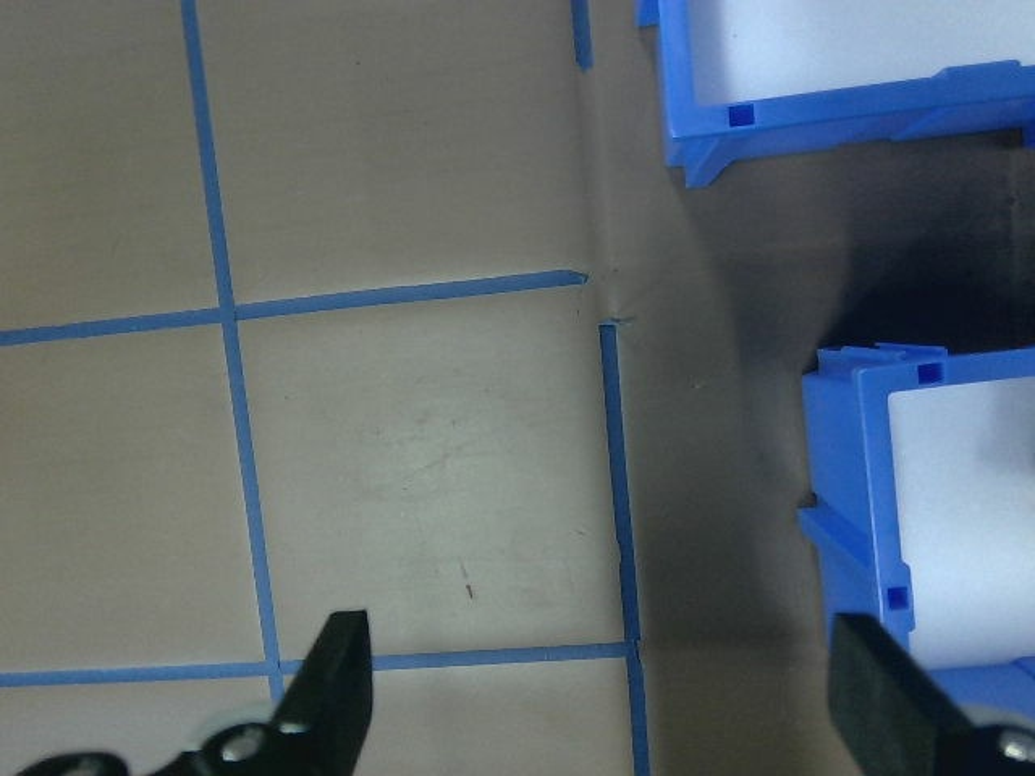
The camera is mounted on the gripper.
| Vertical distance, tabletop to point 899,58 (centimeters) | 1.8 |
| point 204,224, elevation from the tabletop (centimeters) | 0.0 |
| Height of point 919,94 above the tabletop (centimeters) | 12.0 |
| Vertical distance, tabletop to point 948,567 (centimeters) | 2.3 |
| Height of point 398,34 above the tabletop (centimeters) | 0.0 |
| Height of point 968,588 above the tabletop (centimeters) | 2.3 |
